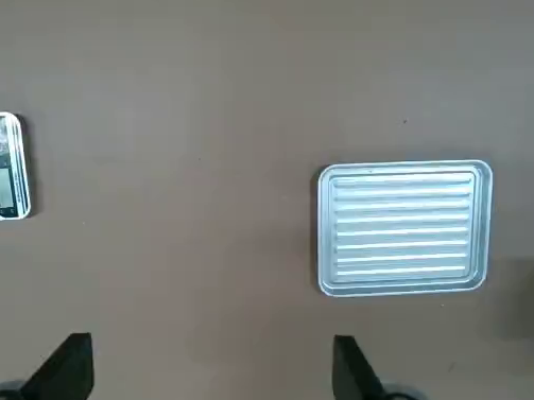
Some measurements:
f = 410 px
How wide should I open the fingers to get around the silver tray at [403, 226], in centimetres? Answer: approximately 25.9 centimetres
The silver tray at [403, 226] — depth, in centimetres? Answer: approximately 61.2 centimetres
